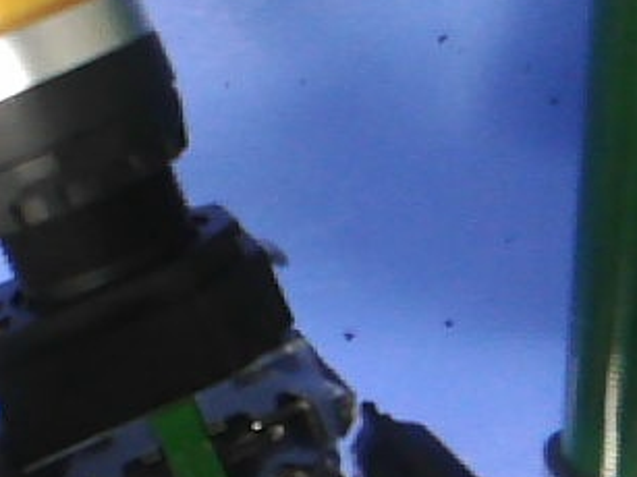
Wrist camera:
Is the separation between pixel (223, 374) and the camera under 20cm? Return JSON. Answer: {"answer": true}
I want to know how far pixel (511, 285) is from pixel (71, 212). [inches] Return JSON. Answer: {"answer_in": 5.7}
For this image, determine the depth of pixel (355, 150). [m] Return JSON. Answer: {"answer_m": 0.222}
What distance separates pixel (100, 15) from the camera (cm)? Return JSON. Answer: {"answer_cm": 10.2}
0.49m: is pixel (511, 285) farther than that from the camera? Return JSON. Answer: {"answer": false}
